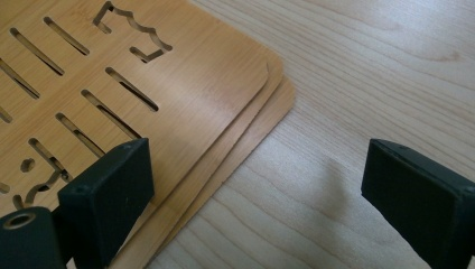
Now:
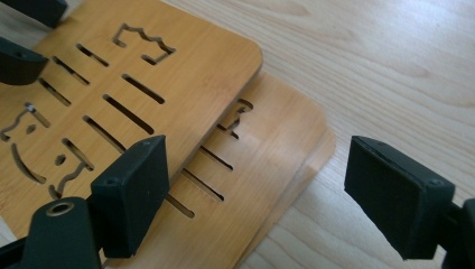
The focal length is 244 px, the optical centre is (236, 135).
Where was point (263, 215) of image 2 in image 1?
[209, 173]
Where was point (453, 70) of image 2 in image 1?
[425, 23]
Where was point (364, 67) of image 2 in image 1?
[331, 20]
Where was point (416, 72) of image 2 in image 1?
[386, 25]
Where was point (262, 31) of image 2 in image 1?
out of view
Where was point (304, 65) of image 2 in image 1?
[265, 18]
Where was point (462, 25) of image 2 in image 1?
out of view
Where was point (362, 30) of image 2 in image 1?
out of view
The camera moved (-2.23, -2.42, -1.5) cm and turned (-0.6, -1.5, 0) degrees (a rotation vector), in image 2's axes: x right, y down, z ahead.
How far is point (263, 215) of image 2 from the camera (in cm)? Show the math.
In image 1: (209, 173)
Lens distortion: small
With the camera's turn undone = (209, 173) rotated by (0.6, 1.5, 0) degrees = (215, 170)
Disparity in x = 215 - 263 = -48 px
Pixels from centre = 215 - 236 = -21 px
Depth = (focal length · move right - pixels from centre · move ahead) / disparity = (244 · (-2.23) - (-21) · (-1.5)) / (-48) = (-544.12 - 31.5) / (-48) = -575.62 / (-48) = 12.0 cm
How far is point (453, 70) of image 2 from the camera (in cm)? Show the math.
In image 1: (425, 23)
Lens distortion: small
With the camera's turn undone = (425, 23) rotated by (0.6, 1.5, 0) degrees = (436, 17)
Disparity in y = 17 - 70 = -53 px
Pixels from centre = 17 - 135 = -118 px
Depth = (focal length · move down - pixels from centre · move ahead) / disparity = (244 · (-2.42) - (-118) · (-1.5)) / (-53) = (-590.48 - 177) / (-53) = -767.48 / (-53) = 14.5 cm
